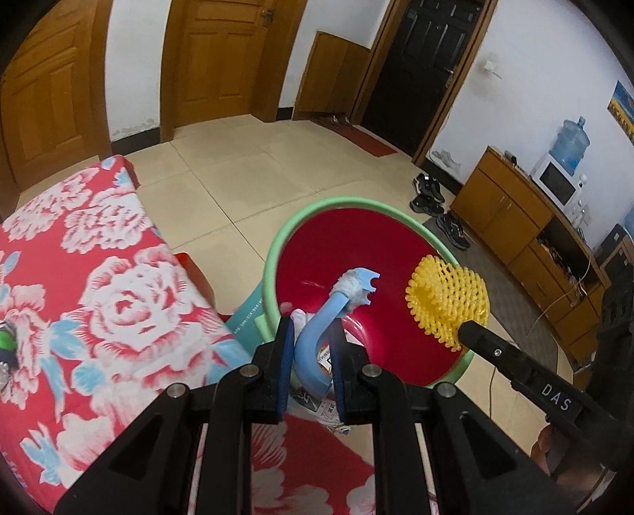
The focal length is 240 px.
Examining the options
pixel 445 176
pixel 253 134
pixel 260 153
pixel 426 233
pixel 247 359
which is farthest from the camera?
pixel 445 176

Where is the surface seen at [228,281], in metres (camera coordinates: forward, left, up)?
(0.802, 0.294, -0.066)

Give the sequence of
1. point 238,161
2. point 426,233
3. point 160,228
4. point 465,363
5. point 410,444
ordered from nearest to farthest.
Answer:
point 410,444, point 465,363, point 426,233, point 160,228, point 238,161

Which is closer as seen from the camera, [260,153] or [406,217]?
[406,217]

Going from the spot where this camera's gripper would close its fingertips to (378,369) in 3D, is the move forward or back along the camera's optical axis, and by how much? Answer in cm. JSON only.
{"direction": "back", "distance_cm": 5.5}

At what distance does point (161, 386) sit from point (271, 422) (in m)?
0.095

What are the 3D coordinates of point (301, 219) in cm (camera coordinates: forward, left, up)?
(26.0, 1.3, 4.6)

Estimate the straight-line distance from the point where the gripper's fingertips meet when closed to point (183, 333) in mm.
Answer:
85

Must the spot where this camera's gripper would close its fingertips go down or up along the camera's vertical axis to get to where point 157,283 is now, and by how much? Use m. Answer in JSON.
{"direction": "up", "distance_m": 0.019}

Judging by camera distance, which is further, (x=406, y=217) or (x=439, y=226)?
(x=439, y=226)

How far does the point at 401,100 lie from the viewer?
1.902m

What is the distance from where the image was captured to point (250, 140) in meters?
1.500

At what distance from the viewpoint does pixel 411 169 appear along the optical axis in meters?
1.910

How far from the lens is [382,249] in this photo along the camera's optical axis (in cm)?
35.1

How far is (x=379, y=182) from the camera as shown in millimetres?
1539

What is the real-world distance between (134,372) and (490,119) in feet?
7.476

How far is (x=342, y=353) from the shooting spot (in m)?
0.088

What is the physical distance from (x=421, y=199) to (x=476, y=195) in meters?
0.398

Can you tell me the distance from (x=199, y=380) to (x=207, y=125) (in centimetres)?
196.6

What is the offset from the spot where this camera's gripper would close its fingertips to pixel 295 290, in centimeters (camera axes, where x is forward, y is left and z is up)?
(26.9, 3.1, -1.2)

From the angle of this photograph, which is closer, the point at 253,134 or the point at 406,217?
the point at 406,217

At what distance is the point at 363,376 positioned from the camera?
0.239ft

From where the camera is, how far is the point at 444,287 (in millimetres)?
159

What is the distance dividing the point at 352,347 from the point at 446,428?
0.166ft

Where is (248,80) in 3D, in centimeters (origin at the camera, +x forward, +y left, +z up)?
(156.0, 54.5, 150.9)

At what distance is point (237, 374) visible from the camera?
0.238ft

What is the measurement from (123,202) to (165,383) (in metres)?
0.192
